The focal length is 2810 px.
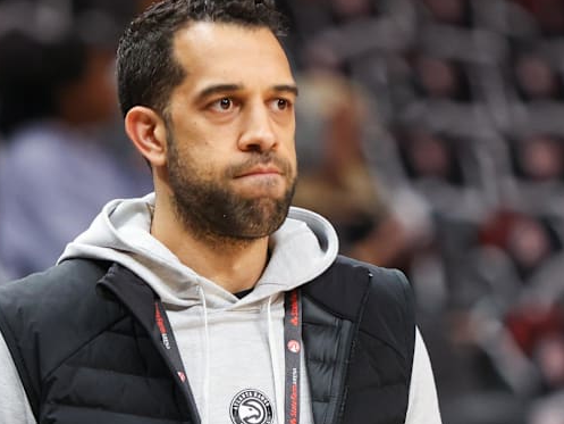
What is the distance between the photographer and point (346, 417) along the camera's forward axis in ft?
15.1

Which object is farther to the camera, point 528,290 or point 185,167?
point 528,290

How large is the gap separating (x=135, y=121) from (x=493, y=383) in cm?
671

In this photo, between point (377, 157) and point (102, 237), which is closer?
point (102, 237)

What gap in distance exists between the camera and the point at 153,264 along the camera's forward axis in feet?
15.8

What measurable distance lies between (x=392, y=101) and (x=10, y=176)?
18.4ft

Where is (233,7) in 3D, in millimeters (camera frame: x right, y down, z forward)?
(-85, -356, 4901)

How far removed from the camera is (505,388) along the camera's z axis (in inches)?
454

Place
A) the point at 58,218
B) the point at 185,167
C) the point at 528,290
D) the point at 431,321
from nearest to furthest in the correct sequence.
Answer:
1. the point at 185,167
2. the point at 58,218
3. the point at 431,321
4. the point at 528,290

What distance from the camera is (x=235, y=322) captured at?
4.82m

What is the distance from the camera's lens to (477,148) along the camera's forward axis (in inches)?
588

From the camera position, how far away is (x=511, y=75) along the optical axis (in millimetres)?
16149

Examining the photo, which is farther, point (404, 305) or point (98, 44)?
point (98, 44)

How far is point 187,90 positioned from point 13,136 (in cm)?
596

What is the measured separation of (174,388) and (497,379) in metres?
7.10

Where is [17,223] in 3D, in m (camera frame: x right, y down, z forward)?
(-0.90, 0.04, 9.54)

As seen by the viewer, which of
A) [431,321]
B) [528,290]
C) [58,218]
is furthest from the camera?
[528,290]

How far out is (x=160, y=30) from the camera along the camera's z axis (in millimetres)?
4918

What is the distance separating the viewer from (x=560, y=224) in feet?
47.8

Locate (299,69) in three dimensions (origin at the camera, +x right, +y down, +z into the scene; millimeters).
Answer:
(83, -695, 13776)

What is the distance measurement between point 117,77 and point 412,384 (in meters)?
0.78

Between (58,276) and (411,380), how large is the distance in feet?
2.14

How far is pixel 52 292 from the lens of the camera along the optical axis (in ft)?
15.4
